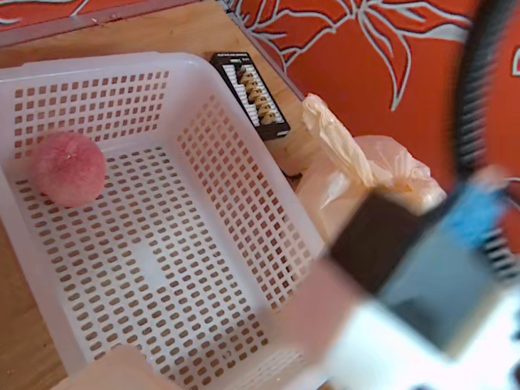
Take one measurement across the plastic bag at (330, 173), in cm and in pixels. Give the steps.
True size ≈ 11.6 cm
Edges: (297, 194), (391, 138)
Size in pixels = √((391 - 297)² + (194 - 138)²) = 109 px
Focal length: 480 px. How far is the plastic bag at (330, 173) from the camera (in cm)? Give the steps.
Distance from the camera = focal length × true size / size in pixels = 480 × 11.6 / 109 = 51.1 cm
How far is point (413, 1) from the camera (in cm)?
70.5
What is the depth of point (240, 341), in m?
0.51
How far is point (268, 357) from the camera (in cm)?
49.8
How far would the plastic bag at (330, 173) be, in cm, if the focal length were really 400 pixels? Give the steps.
Distance from the camera = focal length × true size / size in pixels = 400 × 11.6 / 109 = 42.6 cm
